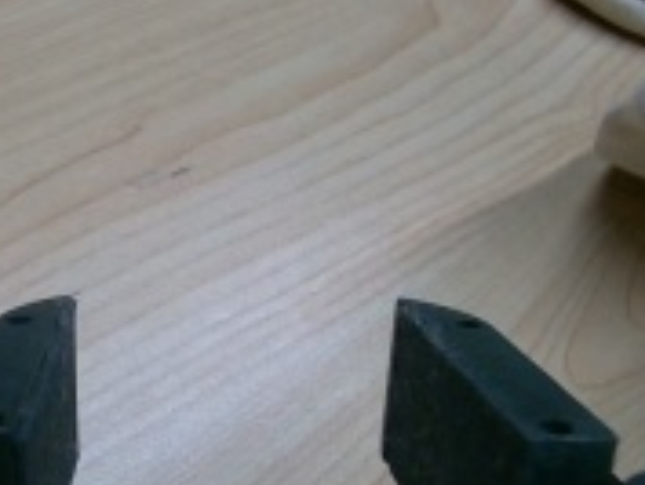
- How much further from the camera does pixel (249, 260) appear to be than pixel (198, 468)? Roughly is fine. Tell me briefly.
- 43 mm more distance.
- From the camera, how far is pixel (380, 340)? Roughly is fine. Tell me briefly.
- 197 mm from the camera.
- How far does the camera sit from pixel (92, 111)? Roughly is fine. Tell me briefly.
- 230 mm.
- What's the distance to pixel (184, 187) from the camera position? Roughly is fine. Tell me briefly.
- Approximately 216 mm.
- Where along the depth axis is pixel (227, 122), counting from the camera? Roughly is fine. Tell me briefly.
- Somewhere near 240 mm.
